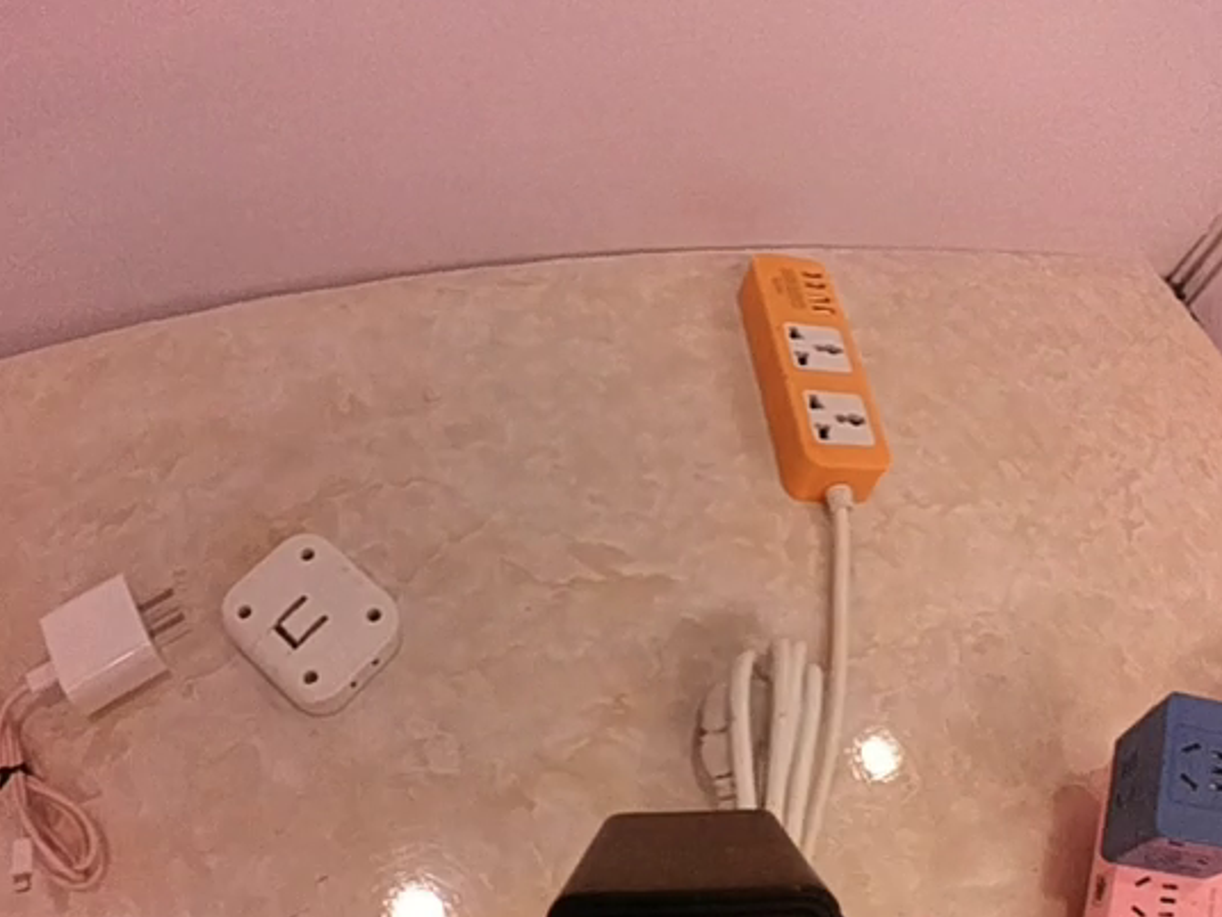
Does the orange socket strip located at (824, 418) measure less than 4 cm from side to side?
nope
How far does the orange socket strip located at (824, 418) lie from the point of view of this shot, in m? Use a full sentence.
Relative to the camera, the orange socket strip located at (824, 418) sits at a depth of 0.397 m.
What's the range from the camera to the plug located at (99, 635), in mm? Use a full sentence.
From the viewpoint of this photo, the plug located at (99, 635) is 252 mm away.
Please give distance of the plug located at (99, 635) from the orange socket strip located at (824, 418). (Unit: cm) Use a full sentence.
In the real scene, the plug located at (99, 635) and the orange socket strip located at (824, 418) are separated by 34.3 cm, point to point.
